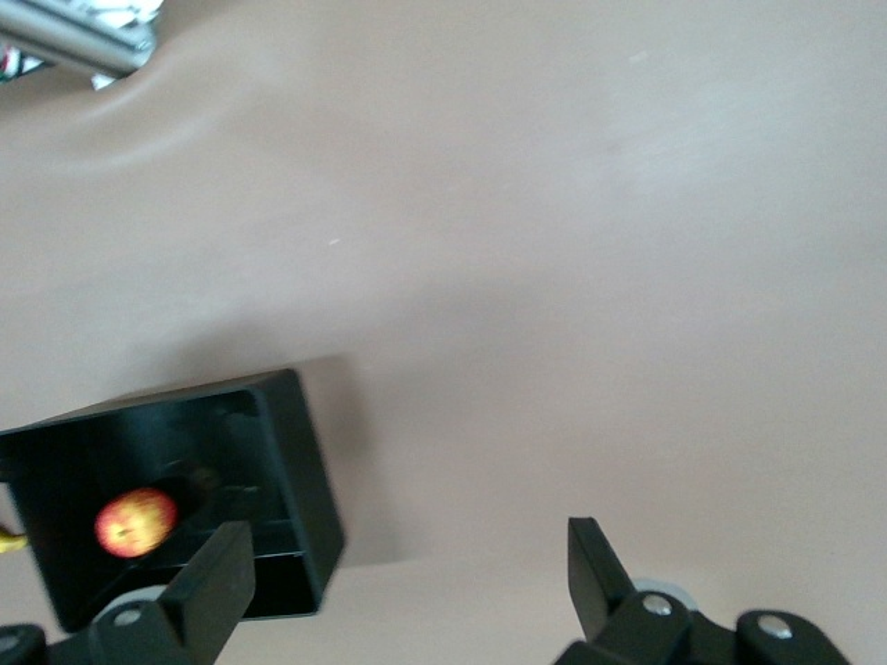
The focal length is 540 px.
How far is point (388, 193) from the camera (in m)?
0.529
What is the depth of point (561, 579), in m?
0.578
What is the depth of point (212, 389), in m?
0.497
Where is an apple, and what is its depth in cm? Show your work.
Position in the image: (136, 520)
Endpoints: (123, 495), (151, 551)
Apparent size = sqrt((151 - 123)^2 + (551 - 495)^2) = 63 px
Actual size ≈ 6.4 cm
Depth = focal length * actual size / apparent size = 540 * 6.4 / 63 = 54.9 cm
